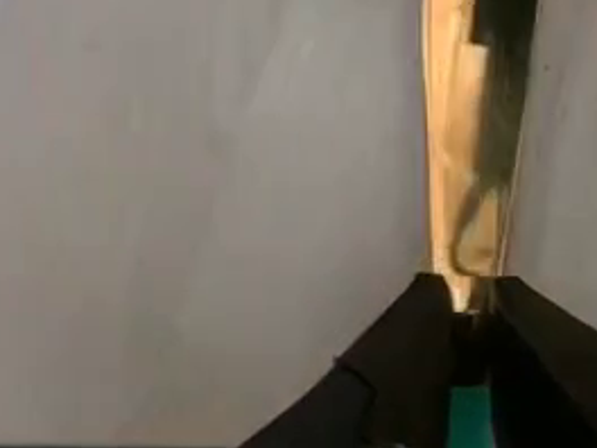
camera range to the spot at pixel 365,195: 104 mm
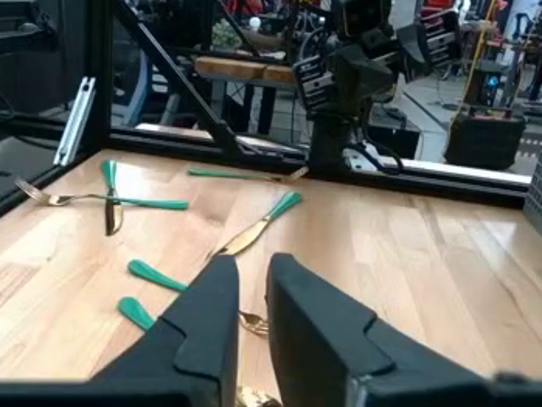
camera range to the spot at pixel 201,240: 509 mm
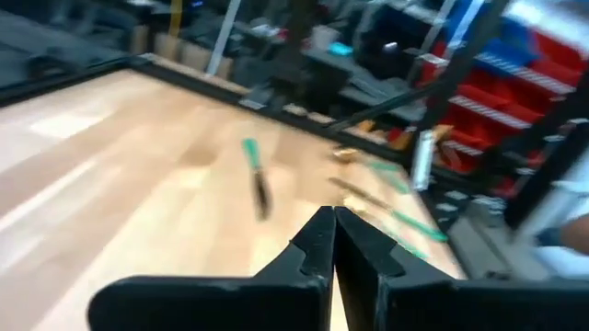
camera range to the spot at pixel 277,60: 649 mm
